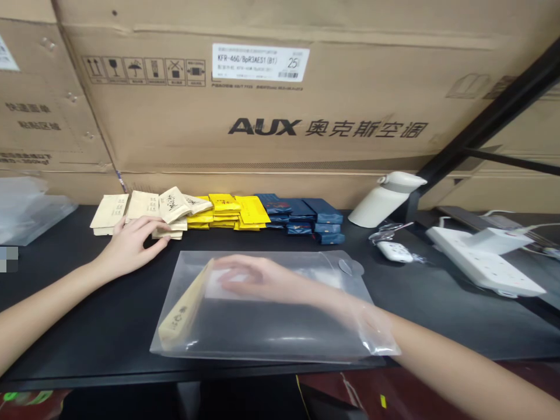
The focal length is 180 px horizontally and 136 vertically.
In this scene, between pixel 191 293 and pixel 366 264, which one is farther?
pixel 366 264

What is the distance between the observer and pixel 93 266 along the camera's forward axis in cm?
18.3

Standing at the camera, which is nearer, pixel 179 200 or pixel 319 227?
pixel 179 200

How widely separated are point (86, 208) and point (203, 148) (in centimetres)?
33.5

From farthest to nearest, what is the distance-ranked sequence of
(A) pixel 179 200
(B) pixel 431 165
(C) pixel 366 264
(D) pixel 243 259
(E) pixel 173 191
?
(B) pixel 431 165 → (C) pixel 366 264 → (E) pixel 173 191 → (A) pixel 179 200 → (D) pixel 243 259

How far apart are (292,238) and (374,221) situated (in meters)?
0.226

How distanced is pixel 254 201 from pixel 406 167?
382 mm

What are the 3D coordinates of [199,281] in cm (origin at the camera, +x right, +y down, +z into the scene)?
(-10.6, 12.8, 22.7)

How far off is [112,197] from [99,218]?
0.249 feet

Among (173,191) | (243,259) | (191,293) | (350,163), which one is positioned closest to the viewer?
(191,293)

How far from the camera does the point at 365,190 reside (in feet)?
1.887

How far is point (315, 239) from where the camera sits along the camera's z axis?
44.9 cm

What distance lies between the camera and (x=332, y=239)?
444mm

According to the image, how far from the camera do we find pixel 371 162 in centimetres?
50.9

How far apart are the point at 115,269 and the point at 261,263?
0.658 ft

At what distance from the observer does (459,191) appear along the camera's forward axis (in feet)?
2.279

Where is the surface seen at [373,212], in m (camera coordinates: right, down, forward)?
(0.204, 0.007, 0.525)

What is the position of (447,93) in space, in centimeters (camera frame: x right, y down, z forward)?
(26.6, -26.1, 41.9)

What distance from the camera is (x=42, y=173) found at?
258 mm

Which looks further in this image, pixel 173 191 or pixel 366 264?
pixel 366 264

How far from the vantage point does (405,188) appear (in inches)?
18.90

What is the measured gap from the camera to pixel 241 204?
393 mm

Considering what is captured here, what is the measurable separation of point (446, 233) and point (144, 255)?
0.655 meters
